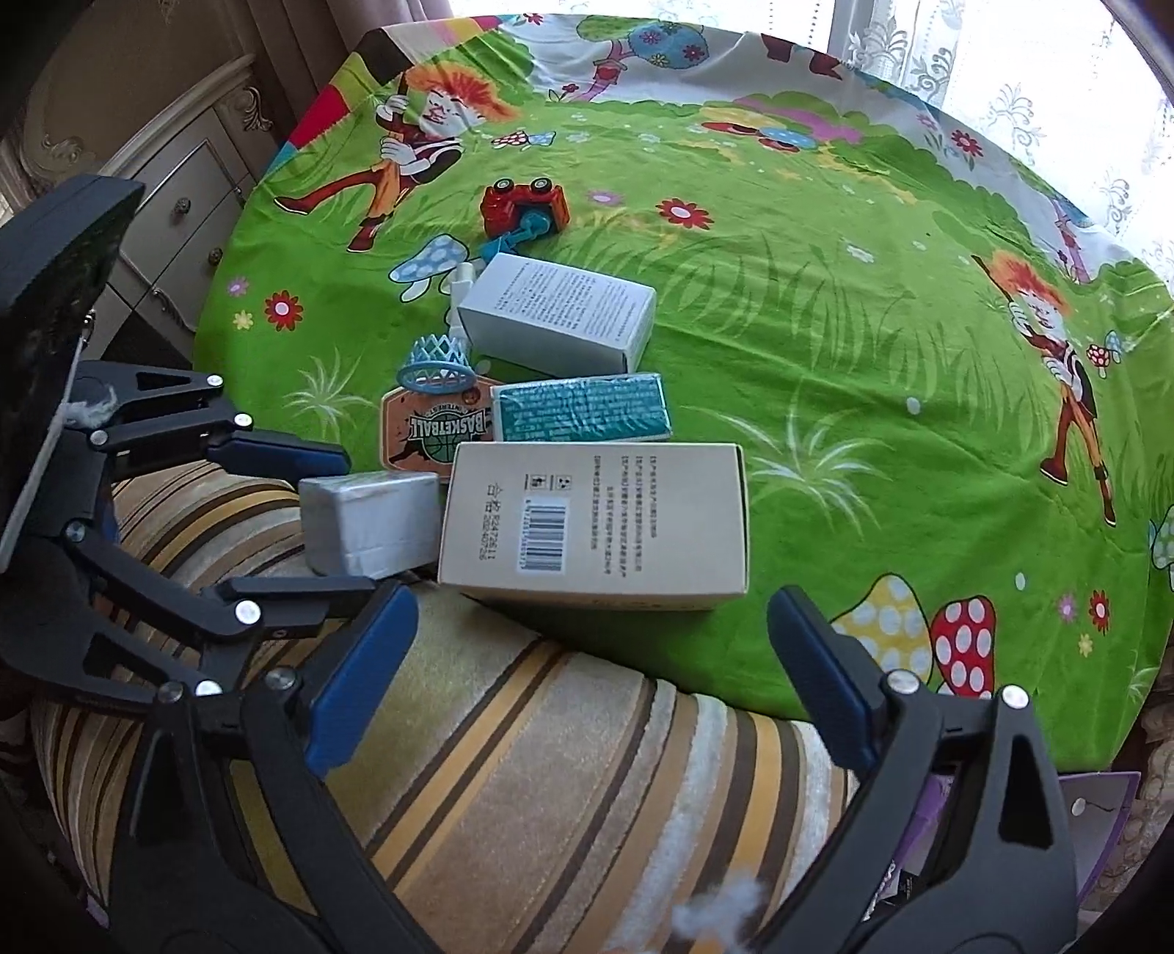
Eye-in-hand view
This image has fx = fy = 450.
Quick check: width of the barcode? Approx. 14 mm
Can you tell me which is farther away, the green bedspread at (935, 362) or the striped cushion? The green bedspread
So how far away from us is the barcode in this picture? Approx. 139 mm
